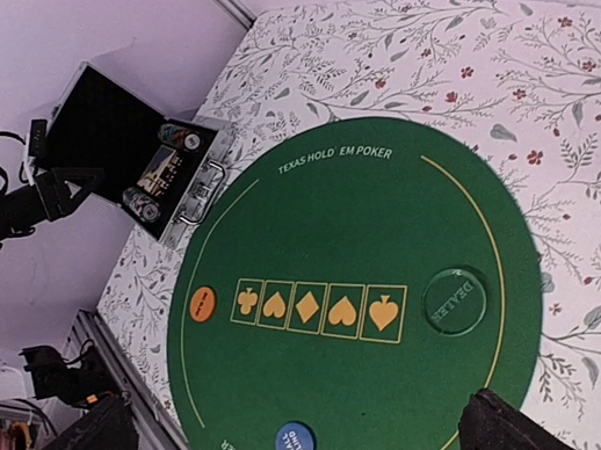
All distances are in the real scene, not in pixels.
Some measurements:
From pixel column 214, row 169 to pixel column 447, row 265 it is 40.1 centimetres.
Measured from the camera, the closer of pixel column 7, row 374 and pixel column 550, row 183 is pixel column 550, row 183.
From where the picture was taken, pixel column 447, row 265 is about 35.3 centimetres away.
